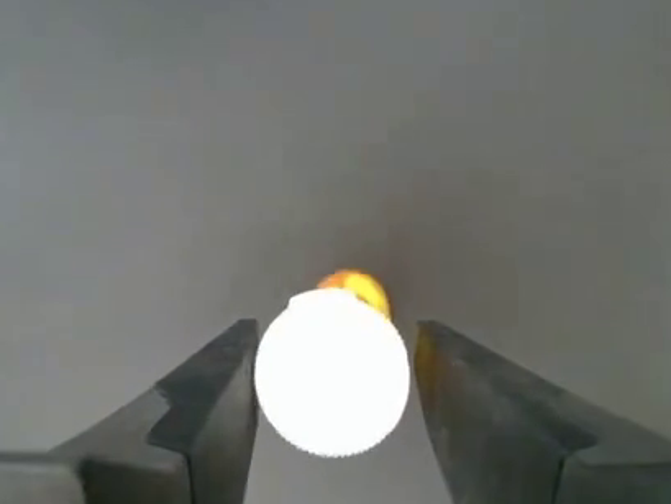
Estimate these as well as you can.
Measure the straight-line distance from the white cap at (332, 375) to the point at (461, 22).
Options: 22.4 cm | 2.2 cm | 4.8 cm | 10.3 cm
10.3 cm
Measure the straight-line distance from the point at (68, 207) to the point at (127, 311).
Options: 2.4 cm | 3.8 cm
3.8 cm
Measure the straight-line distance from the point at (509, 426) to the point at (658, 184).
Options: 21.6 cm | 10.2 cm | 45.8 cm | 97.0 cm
10.2 cm
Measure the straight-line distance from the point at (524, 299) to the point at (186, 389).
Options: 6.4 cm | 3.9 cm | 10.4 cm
10.4 cm
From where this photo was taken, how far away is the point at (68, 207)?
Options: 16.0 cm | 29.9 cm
16.0 cm
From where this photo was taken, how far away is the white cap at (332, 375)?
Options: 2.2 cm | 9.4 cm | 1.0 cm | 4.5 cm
9.4 cm
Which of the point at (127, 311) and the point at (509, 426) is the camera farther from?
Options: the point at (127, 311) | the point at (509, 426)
the point at (127, 311)
